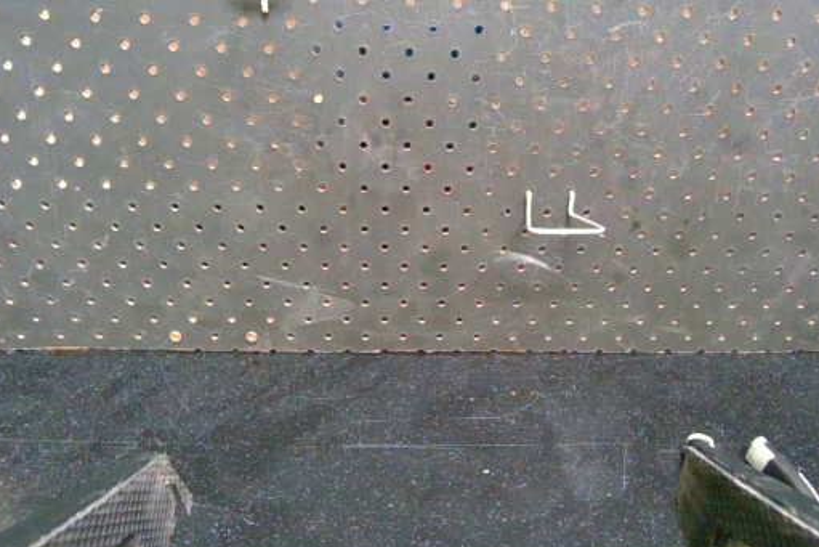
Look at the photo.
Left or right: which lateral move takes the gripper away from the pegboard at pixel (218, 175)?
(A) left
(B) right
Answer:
B
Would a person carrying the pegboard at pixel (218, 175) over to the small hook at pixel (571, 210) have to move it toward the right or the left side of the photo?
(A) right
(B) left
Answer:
A
